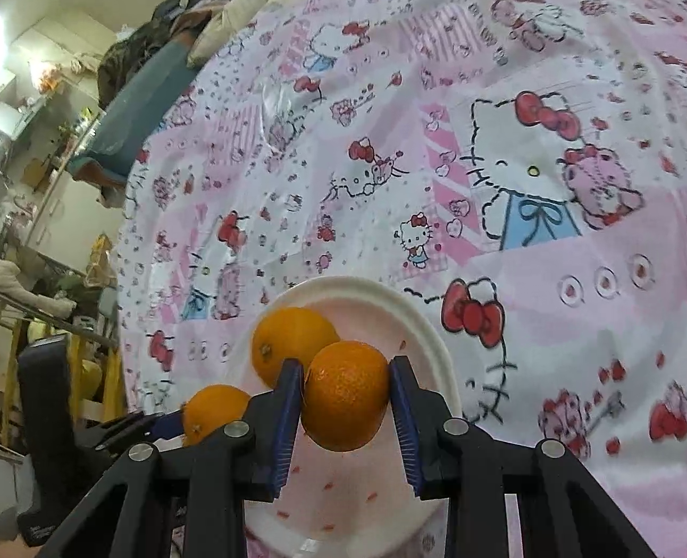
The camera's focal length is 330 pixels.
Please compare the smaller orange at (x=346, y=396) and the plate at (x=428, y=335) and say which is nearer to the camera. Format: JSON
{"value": "smaller orange"}

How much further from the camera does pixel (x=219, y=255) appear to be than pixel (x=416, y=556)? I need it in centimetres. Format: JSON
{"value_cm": 20.5}

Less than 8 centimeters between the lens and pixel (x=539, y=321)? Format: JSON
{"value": false}

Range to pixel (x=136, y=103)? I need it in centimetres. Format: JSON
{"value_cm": 46.4}

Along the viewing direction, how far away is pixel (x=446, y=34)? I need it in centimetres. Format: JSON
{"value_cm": 26.6}

